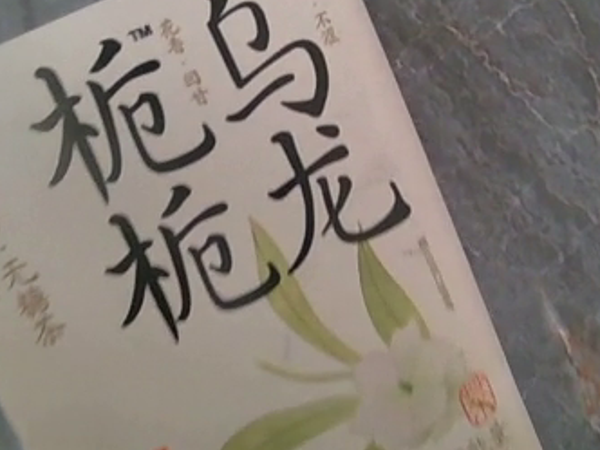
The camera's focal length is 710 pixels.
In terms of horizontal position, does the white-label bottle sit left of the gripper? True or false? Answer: true
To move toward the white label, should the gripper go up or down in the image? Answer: up
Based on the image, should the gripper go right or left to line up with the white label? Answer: left
